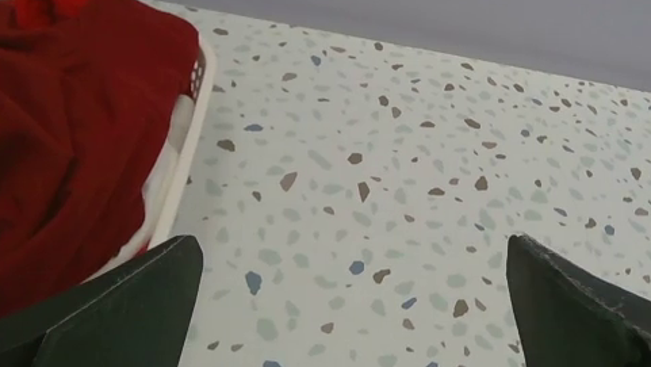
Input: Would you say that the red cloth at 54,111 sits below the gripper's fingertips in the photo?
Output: no
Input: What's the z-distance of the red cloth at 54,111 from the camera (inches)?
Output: 11.6 inches
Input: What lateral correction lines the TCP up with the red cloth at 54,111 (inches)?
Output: 6.9 inches to the left
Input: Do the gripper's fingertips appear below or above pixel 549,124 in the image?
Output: below
